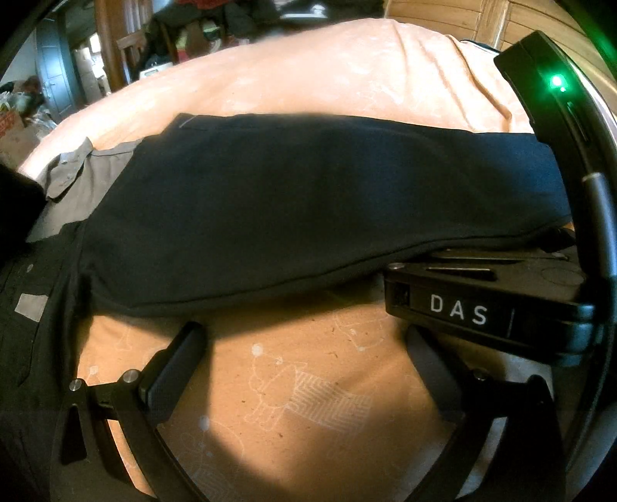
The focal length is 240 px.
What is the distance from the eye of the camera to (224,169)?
0.136 metres

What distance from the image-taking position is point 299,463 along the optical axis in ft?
0.234

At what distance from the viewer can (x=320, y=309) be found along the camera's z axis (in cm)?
10.8

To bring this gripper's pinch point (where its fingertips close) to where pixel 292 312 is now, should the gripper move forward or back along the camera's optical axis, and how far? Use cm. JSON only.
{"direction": "back", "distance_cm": 2.3}

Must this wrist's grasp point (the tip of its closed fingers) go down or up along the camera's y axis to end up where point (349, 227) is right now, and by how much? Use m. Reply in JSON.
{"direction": "up", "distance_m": 0.049}

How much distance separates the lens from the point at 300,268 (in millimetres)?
98

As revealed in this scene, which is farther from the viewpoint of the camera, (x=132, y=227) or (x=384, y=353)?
(x=132, y=227)

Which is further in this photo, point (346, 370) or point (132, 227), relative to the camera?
point (132, 227)

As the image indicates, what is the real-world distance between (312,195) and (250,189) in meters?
0.035

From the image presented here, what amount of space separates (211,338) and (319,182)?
9.8 cm

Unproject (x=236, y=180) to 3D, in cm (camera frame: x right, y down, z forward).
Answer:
(-4.1, -4.5, 13.1)

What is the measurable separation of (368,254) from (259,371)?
0.068 meters

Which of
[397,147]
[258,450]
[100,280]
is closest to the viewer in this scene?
[258,450]

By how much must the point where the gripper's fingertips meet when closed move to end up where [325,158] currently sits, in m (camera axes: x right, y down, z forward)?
(0.012, -0.095, 0.005)

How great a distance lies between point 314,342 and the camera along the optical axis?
0.101 metres

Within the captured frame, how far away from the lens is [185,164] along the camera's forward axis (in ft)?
0.468

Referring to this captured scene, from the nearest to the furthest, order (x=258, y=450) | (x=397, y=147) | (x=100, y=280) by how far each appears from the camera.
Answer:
(x=258, y=450), (x=100, y=280), (x=397, y=147)

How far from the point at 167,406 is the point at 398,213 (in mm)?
133

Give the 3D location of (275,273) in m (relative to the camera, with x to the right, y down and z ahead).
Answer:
(-0.013, 0.006, 0.098)

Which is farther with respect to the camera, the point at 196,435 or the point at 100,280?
the point at 100,280

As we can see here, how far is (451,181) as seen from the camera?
4.84 inches

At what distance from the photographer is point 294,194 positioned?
0.405ft

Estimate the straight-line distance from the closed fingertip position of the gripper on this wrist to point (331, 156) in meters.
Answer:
0.098

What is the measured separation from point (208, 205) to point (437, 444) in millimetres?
165

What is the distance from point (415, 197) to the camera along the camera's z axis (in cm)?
11.8

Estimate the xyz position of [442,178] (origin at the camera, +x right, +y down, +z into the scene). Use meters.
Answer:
(0.084, -0.050, 0.124)

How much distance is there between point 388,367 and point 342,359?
0.021m
